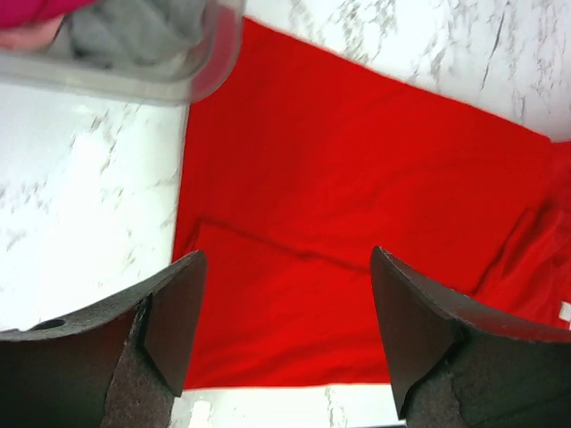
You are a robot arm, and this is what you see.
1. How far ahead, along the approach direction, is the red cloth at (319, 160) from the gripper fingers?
Approx. 173 mm
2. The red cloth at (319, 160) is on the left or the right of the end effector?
Right
